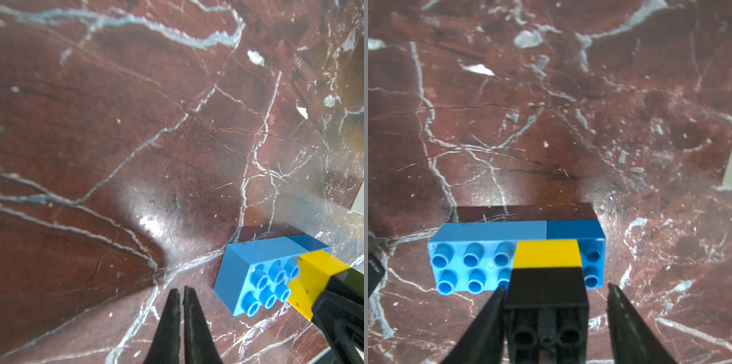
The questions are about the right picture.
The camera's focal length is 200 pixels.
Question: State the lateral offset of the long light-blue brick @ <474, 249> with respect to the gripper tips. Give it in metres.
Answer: Close to 0.044 metres left.

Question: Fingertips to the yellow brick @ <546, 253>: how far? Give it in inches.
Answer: Close to 0.9 inches.

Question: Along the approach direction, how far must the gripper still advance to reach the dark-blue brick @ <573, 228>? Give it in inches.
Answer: I'd say 1.2 inches.

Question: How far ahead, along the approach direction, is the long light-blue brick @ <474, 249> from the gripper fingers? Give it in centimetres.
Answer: 1.8 centimetres along the approach axis.

